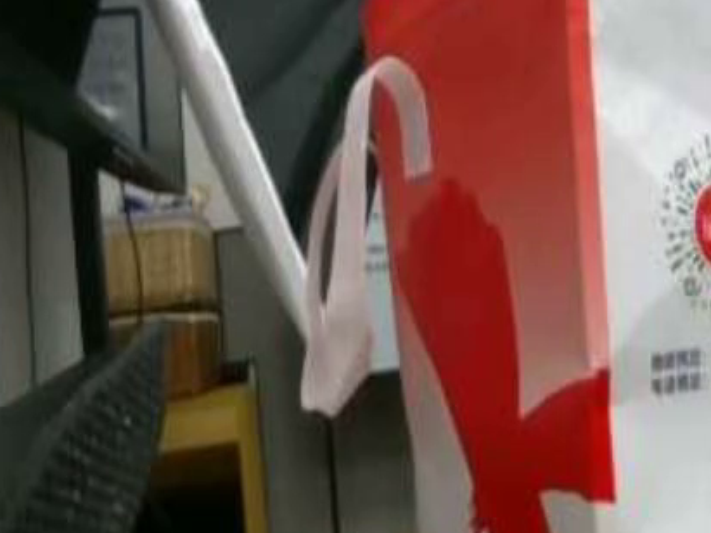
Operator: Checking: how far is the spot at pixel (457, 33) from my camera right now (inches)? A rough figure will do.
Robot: 13 in
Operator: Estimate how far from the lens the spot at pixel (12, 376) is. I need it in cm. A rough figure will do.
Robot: 112 cm
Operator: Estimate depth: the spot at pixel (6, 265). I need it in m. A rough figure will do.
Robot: 1.13 m
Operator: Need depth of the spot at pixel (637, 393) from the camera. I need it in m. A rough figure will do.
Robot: 0.27 m
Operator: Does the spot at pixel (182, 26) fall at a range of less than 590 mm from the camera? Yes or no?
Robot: No
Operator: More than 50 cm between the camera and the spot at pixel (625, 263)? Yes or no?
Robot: No
